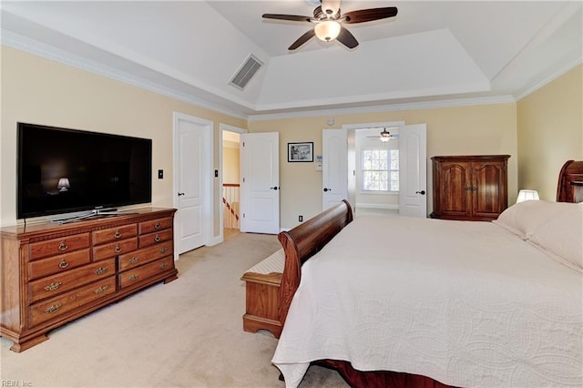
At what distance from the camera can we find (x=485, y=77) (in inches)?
169

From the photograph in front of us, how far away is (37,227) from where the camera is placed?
2357 mm

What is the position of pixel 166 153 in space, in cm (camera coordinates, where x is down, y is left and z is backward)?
(-56, 174, -413)

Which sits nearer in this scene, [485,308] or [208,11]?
[485,308]

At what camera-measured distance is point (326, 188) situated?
5.67m

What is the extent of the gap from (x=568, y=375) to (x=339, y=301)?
100 centimetres

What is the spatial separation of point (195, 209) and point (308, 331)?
3710mm

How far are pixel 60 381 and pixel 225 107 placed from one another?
4.46m

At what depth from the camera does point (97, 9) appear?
8.71 feet

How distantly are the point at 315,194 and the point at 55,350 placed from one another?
4.59 meters

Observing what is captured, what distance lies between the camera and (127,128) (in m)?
3.58

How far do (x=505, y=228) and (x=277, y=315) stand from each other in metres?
2.10

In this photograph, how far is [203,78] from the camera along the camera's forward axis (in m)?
4.20

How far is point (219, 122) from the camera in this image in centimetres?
536

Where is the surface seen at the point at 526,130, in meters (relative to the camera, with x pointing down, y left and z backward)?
(-0.94, -3.48, -4.42)

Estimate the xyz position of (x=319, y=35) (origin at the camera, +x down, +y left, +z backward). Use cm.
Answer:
(-140, -25, -264)

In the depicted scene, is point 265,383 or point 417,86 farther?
point 417,86

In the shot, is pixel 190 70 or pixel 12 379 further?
pixel 190 70

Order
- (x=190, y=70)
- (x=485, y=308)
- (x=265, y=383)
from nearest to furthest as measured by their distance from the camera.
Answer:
1. (x=485, y=308)
2. (x=265, y=383)
3. (x=190, y=70)

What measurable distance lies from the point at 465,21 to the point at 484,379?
3.67 meters

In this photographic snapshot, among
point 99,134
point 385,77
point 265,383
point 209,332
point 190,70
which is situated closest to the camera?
point 265,383

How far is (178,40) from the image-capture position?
3412 millimetres

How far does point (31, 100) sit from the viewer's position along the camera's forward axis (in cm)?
267
